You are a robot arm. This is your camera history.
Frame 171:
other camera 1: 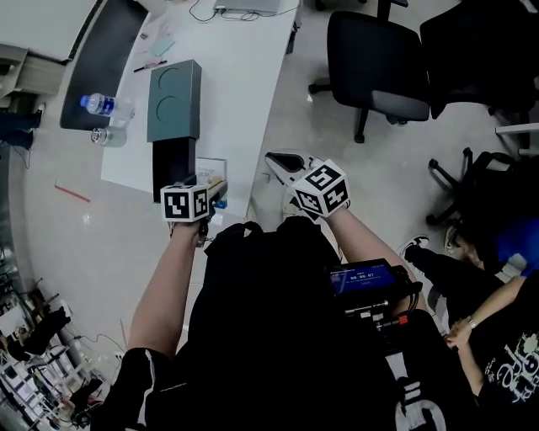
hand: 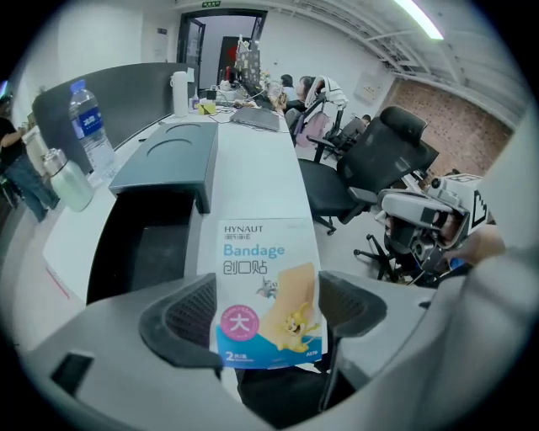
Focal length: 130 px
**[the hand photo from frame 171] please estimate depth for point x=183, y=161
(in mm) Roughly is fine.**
159 millimetres

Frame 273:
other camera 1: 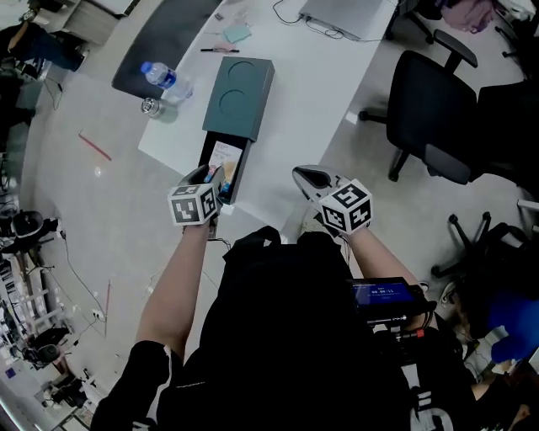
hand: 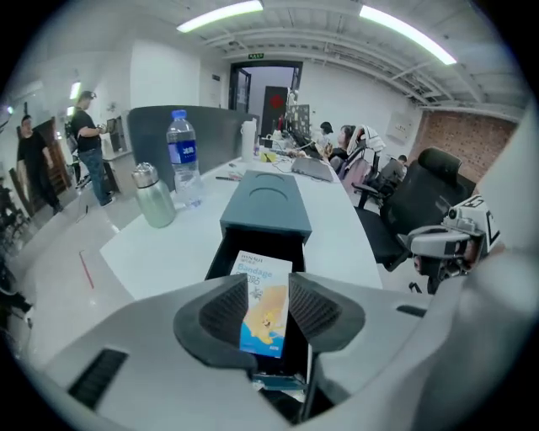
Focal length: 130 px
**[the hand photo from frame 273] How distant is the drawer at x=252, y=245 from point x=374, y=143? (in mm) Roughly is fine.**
1474 millimetres

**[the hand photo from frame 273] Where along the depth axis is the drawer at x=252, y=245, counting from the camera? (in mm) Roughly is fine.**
218 millimetres

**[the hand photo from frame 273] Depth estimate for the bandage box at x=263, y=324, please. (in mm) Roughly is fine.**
126 millimetres

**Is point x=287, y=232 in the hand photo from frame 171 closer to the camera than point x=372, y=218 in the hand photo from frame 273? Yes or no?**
Yes

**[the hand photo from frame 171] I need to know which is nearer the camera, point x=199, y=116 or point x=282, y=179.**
Point x=282, y=179

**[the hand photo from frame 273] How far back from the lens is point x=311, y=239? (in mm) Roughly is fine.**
276 millimetres

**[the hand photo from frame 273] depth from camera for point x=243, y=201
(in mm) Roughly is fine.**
238 millimetres

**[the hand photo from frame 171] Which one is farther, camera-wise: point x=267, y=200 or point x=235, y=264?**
Point x=267, y=200

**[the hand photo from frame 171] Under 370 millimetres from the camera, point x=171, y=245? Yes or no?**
Yes

